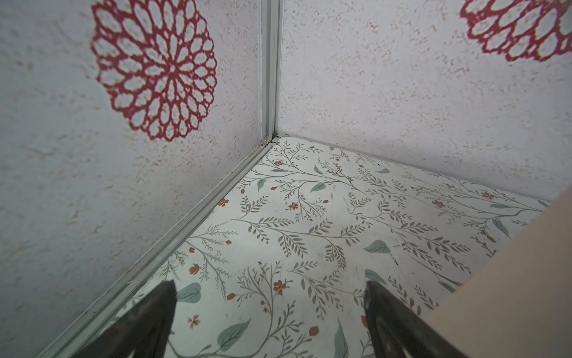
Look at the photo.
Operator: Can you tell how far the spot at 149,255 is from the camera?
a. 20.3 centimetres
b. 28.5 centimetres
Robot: b
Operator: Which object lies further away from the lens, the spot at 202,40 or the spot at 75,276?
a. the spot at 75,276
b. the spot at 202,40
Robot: b
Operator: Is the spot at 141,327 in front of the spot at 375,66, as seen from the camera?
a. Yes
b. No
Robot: a
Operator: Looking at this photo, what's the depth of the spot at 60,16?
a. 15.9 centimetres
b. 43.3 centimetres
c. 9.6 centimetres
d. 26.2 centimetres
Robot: a
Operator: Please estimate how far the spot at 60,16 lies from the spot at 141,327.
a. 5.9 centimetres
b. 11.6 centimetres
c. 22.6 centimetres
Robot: c
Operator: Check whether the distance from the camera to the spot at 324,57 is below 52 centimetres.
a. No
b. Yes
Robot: b
